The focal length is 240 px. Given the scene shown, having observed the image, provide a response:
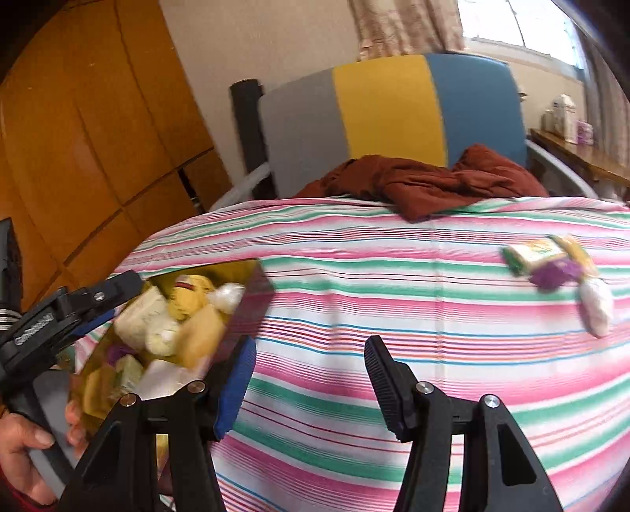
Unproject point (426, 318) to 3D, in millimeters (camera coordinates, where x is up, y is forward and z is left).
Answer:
(-42, 212, -114)

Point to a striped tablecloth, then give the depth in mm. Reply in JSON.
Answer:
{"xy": [393, 315], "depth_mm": 227}

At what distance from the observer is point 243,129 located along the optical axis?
1049mm

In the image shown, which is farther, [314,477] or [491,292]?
[491,292]

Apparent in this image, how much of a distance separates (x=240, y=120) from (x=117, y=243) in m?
0.843

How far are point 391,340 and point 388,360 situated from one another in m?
0.124

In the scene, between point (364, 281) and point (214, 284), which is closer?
point (364, 281)

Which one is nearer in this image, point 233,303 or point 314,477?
point 314,477

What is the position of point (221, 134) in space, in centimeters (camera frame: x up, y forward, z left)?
(88.2, 126.0, 54.8)

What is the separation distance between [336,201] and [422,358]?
1.134 feet

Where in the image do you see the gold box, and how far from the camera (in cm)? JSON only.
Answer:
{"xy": [252, 284], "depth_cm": 25.5}

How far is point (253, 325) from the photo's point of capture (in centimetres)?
25.0

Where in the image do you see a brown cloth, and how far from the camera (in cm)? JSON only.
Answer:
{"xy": [433, 181], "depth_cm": 33.9}

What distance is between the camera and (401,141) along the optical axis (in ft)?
2.479

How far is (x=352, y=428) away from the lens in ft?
0.512

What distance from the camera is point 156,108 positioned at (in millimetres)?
857

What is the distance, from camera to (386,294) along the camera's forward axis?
0.827 feet

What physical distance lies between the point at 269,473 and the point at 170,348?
190 mm

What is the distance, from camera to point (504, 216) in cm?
28.8

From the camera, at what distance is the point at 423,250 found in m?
0.287
